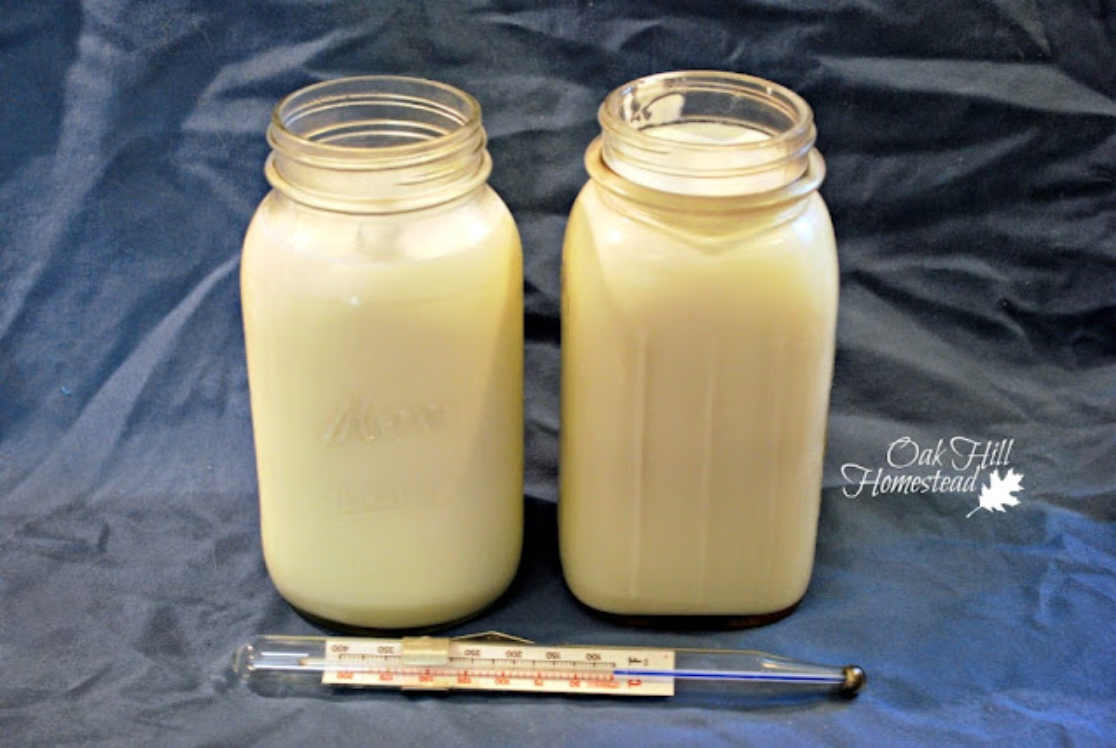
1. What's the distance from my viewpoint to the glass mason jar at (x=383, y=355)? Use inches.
32.4 in
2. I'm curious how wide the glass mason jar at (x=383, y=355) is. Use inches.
3.5 in
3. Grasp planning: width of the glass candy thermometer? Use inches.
0.6 in
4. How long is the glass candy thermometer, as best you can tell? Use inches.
8.3 in
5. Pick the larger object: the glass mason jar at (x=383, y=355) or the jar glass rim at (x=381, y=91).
the glass mason jar
